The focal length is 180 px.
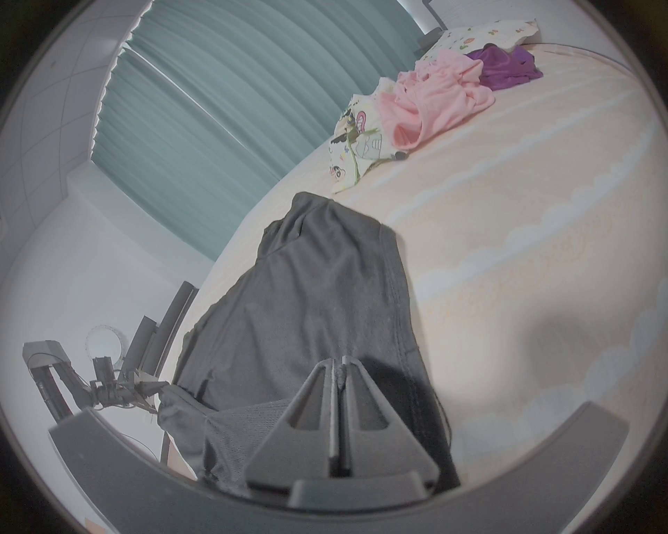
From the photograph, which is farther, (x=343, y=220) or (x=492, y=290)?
(x=343, y=220)

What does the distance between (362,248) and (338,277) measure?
0.030 meters

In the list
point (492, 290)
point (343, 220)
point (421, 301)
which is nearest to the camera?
point (492, 290)

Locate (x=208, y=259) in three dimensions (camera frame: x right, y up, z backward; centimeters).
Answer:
(-172.2, 10.3, -217.3)

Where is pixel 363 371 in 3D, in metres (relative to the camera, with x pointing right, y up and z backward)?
(0.013, -0.047, -0.073)

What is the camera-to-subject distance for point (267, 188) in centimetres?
164.0

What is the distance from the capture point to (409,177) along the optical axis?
16.5cm

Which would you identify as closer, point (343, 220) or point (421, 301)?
point (421, 301)

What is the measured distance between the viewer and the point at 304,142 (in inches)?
51.94

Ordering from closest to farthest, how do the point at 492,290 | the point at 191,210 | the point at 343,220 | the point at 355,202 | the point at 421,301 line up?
the point at 492,290 < the point at 421,301 < the point at 343,220 < the point at 355,202 < the point at 191,210

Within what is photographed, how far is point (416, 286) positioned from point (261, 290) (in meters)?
0.196

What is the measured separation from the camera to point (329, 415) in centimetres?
5.1

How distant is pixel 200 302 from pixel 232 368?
58.9 cm

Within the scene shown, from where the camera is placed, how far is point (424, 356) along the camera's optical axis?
75 millimetres

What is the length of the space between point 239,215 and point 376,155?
2.080m

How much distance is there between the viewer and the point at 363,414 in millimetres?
49

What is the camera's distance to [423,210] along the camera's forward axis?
0.420ft

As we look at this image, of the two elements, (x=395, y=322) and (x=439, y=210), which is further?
(x=439, y=210)

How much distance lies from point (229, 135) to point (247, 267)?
5.347 ft

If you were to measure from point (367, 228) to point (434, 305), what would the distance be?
0.246 feet

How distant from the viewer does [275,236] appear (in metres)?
0.312

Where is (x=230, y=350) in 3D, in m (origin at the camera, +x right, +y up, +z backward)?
(-0.131, -0.105, -0.195)

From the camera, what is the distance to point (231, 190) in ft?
5.427
